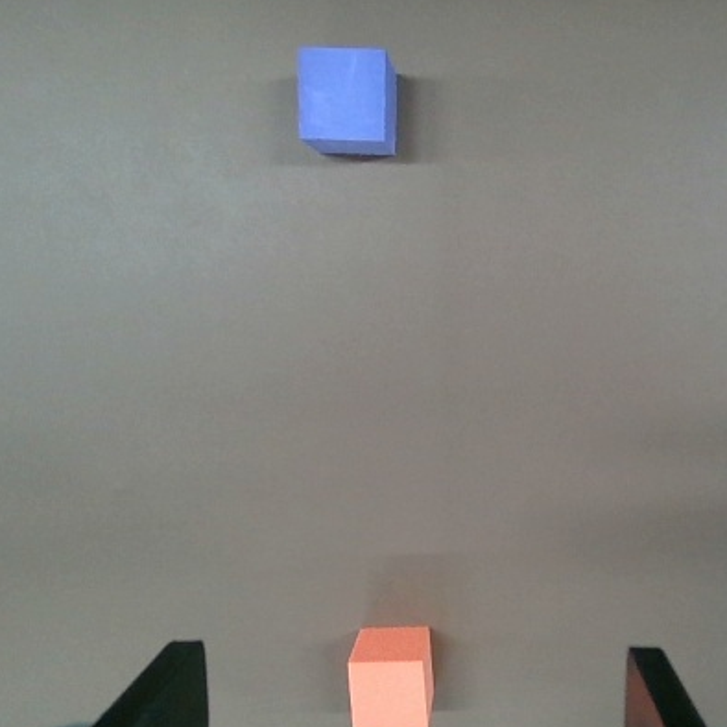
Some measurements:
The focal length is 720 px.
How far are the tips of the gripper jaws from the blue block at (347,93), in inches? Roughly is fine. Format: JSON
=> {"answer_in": 16}
